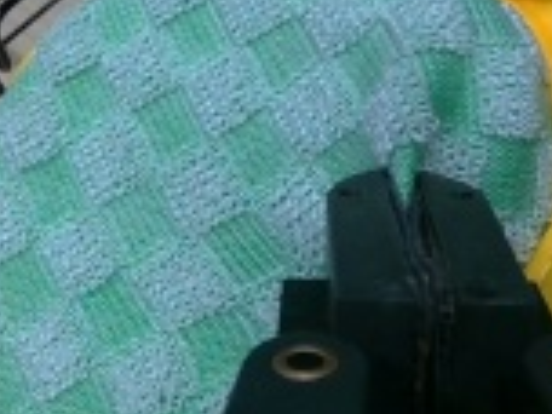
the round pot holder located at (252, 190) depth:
4.7 inches
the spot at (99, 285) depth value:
4.8 inches
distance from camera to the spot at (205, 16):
5.4 inches
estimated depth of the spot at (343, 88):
4.7 inches
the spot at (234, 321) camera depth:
4.4 inches
